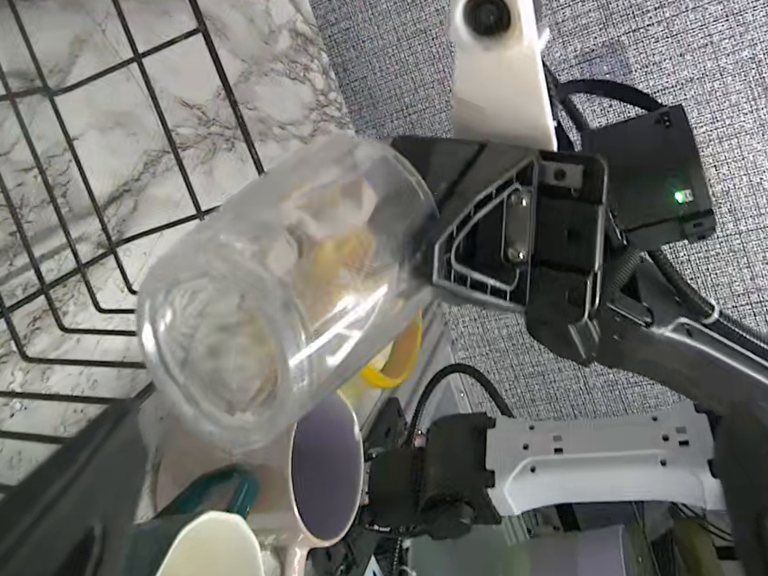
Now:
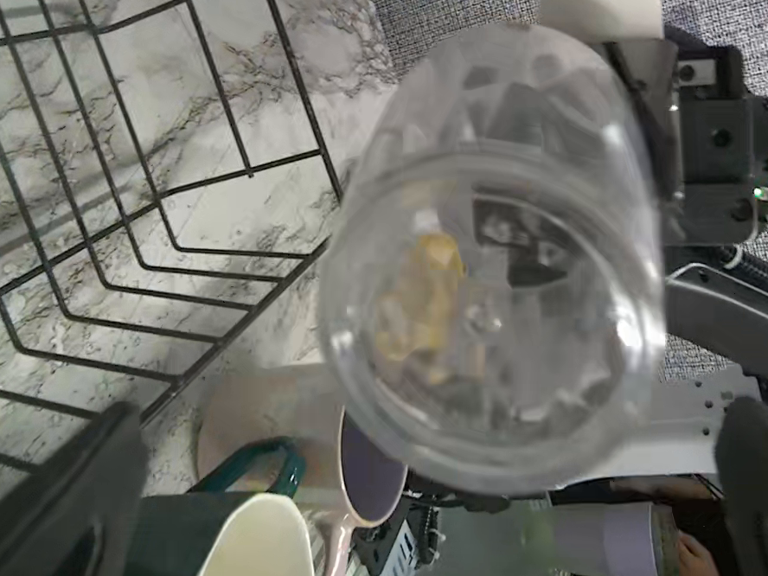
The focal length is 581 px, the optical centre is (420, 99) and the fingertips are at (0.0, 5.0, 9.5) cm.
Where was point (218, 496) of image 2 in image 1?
[173, 519]
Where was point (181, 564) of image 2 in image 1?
out of view
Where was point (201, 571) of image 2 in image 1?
out of view
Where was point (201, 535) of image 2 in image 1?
[156, 555]
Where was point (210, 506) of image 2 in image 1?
[165, 530]
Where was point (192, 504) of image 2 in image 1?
[146, 526]
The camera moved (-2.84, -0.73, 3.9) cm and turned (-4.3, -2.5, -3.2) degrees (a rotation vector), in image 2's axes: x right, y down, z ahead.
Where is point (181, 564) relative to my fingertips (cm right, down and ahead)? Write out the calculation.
Same point in image 1: out of view, so can't triangulate
Estimated depth ≈ 24.8 cm
Right of the camera ≈ -10.3 cm
Down from the camera ≈ 18.6 cm
From the fingertips = (right, down, depth) - fingertips = (-10.3, 18.6, 24.8) - (0.0, 5.0, 9.5) = (-10.3, 13.6, 15.3) cm
Is that point where the fingertips would close? no
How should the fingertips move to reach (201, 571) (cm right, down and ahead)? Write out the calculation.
Same point in image 1: out of view, so can't triangulate
Estimated depth ≈ 24.1 cm
Right of the camera ≈ -9.1 cm
Down from the camera ≈ 18.4 cm
From the fingertips = (right, down, depth) - fingertips = (-9.1, 18.4, 24.1) - (0.0, 5.0, 9.5) = (-9.1, 13.4, 14.6) cm
Is that point where the fingertips would close? no
